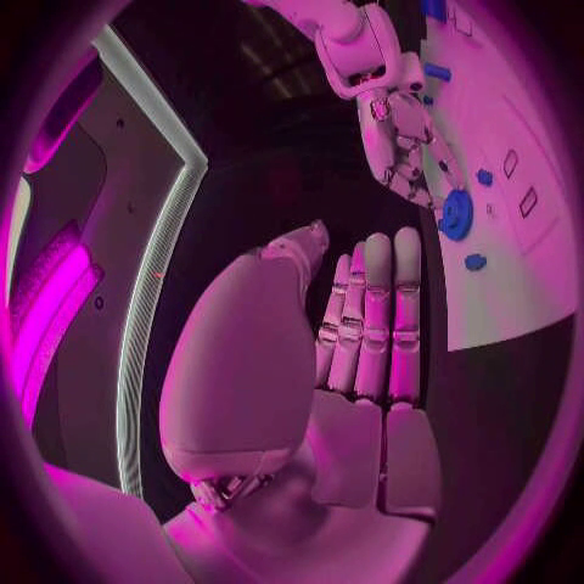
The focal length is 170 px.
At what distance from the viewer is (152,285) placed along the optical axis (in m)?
0.898

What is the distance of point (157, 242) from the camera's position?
3.063ft

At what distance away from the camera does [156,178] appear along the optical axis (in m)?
0.890
